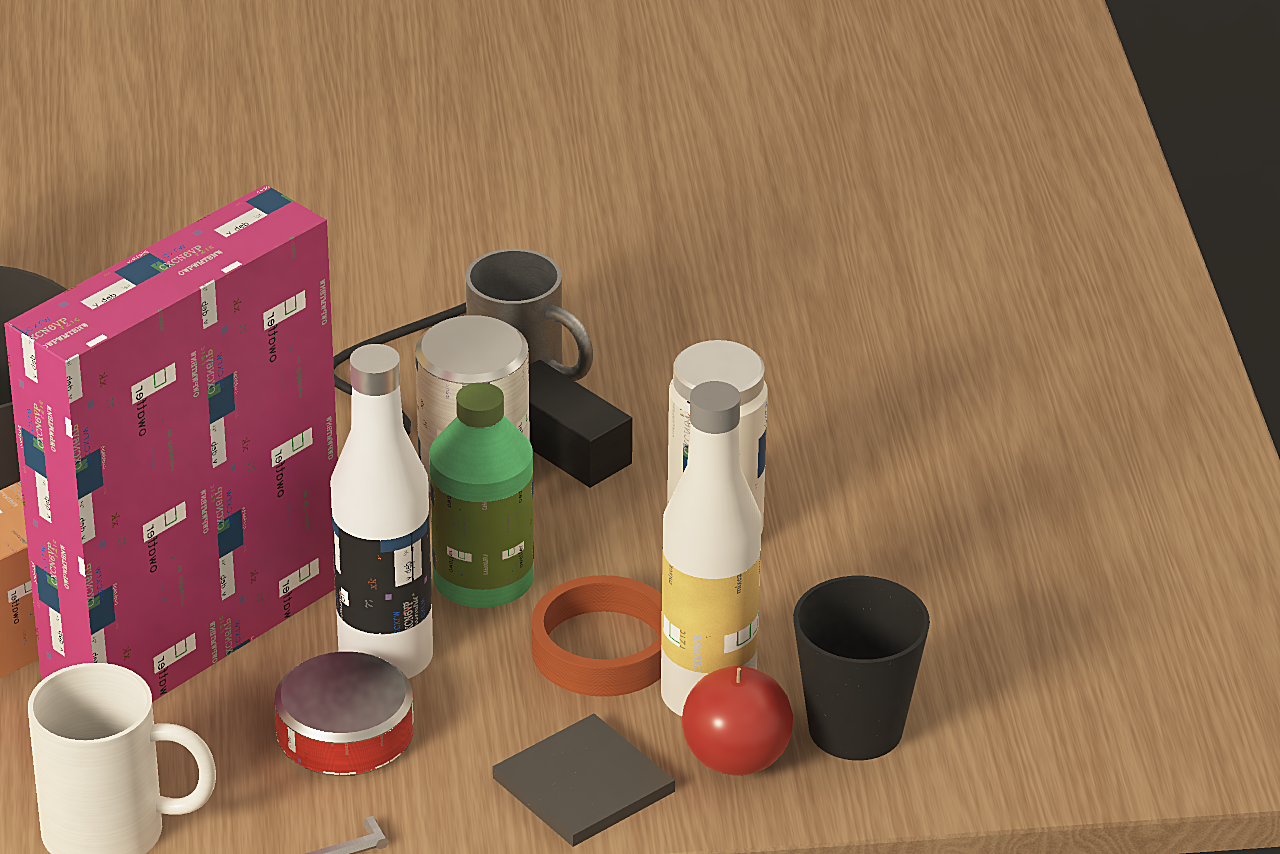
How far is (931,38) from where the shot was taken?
127.88 inches

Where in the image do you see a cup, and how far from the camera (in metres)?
(859, 662), 2.512 metres

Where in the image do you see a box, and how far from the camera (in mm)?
(180, 444), 2525 mm

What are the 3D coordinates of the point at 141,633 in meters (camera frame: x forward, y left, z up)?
(2.575, 0.307, -0.127)

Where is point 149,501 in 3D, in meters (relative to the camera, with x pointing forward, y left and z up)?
(2.526, 0.297, -0.045)

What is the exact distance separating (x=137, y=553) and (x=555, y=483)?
35.9cm

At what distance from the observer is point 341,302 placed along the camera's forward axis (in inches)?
116.52

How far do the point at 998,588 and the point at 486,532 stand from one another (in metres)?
0.337

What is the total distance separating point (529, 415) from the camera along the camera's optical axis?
2.807 metres

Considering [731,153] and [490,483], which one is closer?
[490,483]

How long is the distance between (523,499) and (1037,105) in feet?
2.303

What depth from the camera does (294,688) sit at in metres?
2.572

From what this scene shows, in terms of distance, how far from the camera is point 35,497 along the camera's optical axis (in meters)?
2.513

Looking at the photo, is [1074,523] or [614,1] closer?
[1074,523]

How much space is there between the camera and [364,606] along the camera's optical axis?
2.595m

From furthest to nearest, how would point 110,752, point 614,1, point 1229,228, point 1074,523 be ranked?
point 1229,228 > point 614,1 > point 1074,523 > point 110,752

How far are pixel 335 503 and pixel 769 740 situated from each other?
0.995ft

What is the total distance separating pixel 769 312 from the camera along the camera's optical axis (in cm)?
295.4

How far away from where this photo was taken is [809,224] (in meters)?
3.042
